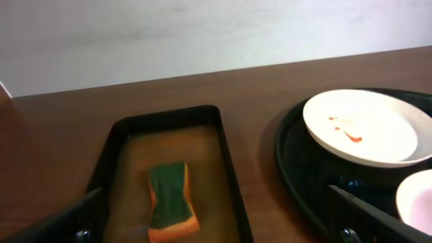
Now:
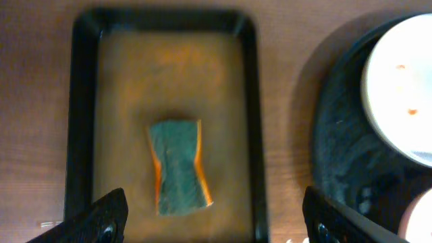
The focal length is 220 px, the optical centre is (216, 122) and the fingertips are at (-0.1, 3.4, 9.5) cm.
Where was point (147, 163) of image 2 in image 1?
[146, 204]
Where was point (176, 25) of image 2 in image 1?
[172, 126]
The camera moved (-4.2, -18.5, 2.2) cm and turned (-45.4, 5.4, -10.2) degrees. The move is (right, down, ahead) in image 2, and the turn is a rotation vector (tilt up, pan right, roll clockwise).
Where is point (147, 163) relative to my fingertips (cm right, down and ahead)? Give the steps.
In image 1: (146, 204)
Lens distortion: small
With the camera's turn undone = (146, 204) rotated by (45.4, -5.4, 10.2) degrees = (119, 2)
Shift in y = 2 - 163 = -161 px
Pixels from centre = 2 - 122 = -120 px
Depth = (focal length * move down - pixels from centre * move ahead) / shift = (220 * (-18.5) - (-120) * 2.2) / (-161) = (-4070 - (-264)) / (-161) = -3806 / (-161) = 23.6 cm
Right of the camera = (x - centre x) * depth / focal length = (147 - 216) * 23.6 / 220 = -7.4 cm
Down from the camera = (y - centre y) * depth / focal length = (163 - 122) * 23.6 / 220 = 4.4 cm
From the fingertips = (right, down, depth) - fingertips = (-7.4, 4.4, 23.6) - (-0.1, 3.4, 9.5) = (-7.3, 1.0, 14.1) cm
Would closing now pinch that exact spot? no
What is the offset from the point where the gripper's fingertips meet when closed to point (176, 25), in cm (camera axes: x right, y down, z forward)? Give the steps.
In image 1: (172, 126)
Lens distortion: small
With the camera's turn undone = (172, 126) rotated by (45.4, -5.4, 10.2) degrees = (146, -113)
Shift in y = -113 - 25 = -138 px
Pixels from centre = -113 - 122 = -235 px
Depth = (focal length * move down - pixels from centre * move ahead) / shift = (220 * (-18.5) - (-235) * 2.2) / (-138) = (-4070 - (-517)) / (-138) = -3553 / (-138) = 25.7 cm
Right of the camera = (x - centre x) * depth / focal length = (176 - 216) * 25.7 / 220 = -4.7 cm
Down from the camera = (y - centre y) * depth / focal length = (25 - 122) * 25.7 / 220 = -11.3 cm
From the fingertips = (right, down, depth) - fingertips = (-4.7, -11.3, 25.7) - (-0.1, 3.4, 9.5) = (-4.6, -14.7, 16.2) cm
Would closing now pinch that exact spot? no
